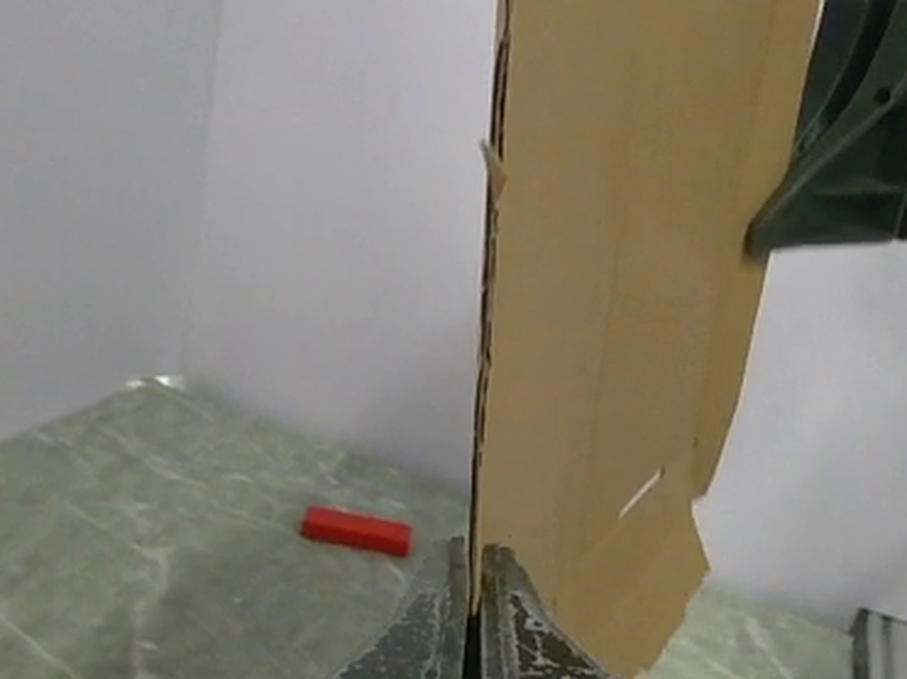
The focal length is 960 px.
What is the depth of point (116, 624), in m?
0.617
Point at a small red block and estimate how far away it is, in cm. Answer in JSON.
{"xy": [333, 526], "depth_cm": 76.3}
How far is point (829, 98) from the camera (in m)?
0.406
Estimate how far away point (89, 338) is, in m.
0.867
